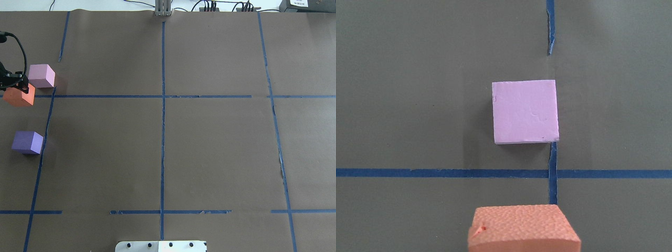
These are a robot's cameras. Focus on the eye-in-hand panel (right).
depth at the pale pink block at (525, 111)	9.2 inches
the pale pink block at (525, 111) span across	2.4 inches
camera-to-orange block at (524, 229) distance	4.6 inches
